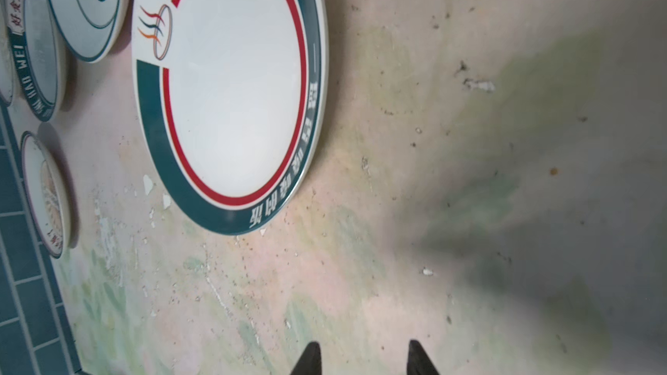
<question>Forward distance along the gripper's pointing direction, fingertips to the lettered plate @ 231,28 in cm? Tell me briefly.</question>
<answer>Around 13.0 cm forward.</answer>
<question>Aligning with the lettered plate @ 231,28. Lateral correction? Vertical correction in cm? Answer in a sentence.</question>
<answer>Move 8.1 cm left and 10.6 cm up.</answer>
